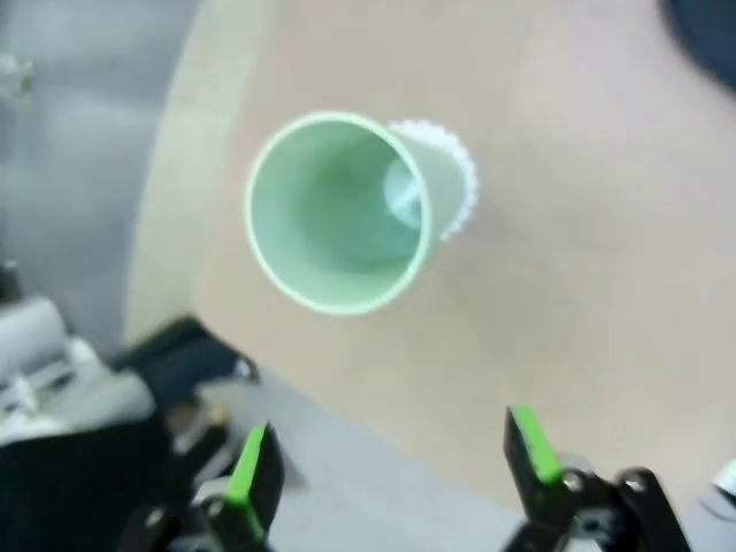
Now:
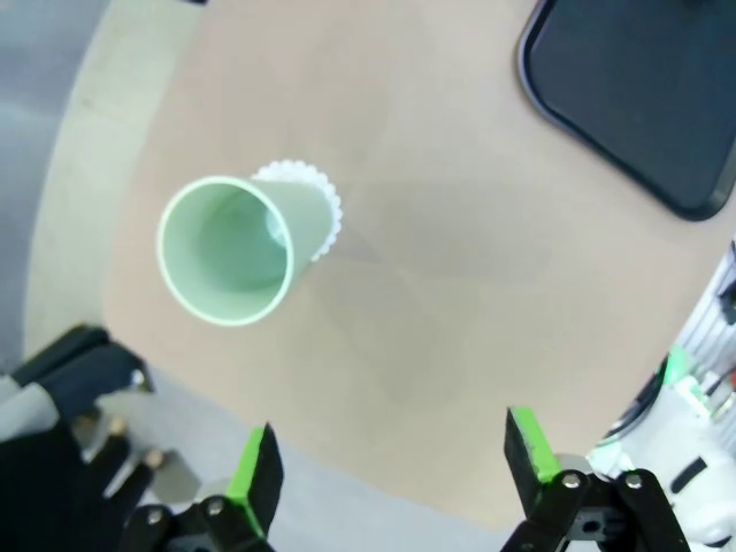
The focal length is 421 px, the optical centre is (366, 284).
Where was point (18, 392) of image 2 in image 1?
[113, 381]
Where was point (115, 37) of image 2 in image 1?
[210, 31]
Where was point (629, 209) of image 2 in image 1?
out of view
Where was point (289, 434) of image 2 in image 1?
[402, 442]
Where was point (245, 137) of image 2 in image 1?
[356, 96]
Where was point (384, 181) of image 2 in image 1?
[525, 142]
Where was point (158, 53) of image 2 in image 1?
[256, 44]
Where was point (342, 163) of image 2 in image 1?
[473, 122]
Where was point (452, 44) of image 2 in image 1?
out of view
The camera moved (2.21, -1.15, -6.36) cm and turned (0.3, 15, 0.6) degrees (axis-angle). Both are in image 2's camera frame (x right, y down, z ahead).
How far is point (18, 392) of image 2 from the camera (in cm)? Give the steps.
Same point in image 1: (113, 381)
Lens distortion: too large to triangulate
Depth ≈ 92.2 cm
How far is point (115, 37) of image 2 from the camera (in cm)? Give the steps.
Same point in image 1: (210, 31)
Lens distortion: too large to triangulate
Depth ≈ 116.4 cm
